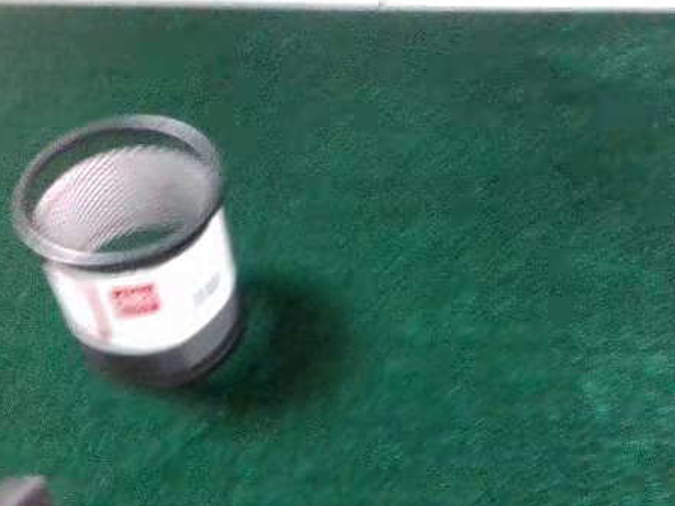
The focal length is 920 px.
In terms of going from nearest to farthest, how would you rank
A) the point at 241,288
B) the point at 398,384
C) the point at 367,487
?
the point at 367,487 → the point at 398,384 → the point at 241,288

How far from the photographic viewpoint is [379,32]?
63.9 centimetres

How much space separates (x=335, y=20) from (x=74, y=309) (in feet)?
1.048

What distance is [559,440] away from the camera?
0.416 meters

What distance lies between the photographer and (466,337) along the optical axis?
45.9cm

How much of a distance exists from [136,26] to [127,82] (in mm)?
62

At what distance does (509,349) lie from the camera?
1.485 feet

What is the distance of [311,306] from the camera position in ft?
1.574

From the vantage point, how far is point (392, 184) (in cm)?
53.8

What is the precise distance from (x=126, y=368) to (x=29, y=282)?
3.83 inches

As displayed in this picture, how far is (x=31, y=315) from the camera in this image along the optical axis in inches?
19.16

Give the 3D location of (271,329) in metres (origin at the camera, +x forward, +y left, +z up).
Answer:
(0.471, 0.034, -0.039)

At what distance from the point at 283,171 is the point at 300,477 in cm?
20.4

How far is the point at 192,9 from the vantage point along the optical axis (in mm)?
666

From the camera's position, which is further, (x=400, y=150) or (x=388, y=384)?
(x=400, y=150)

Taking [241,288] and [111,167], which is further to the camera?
[241,288]

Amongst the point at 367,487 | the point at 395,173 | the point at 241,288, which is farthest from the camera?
the point at 395,173

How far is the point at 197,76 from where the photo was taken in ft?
2.019

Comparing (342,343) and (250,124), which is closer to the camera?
(342,343)

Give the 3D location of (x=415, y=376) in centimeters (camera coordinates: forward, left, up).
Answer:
(44.5, -3.8, -6.0)

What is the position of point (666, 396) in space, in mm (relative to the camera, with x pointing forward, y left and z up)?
(428, -156, -68)

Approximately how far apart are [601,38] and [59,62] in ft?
1.183

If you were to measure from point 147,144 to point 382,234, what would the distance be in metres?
0.139
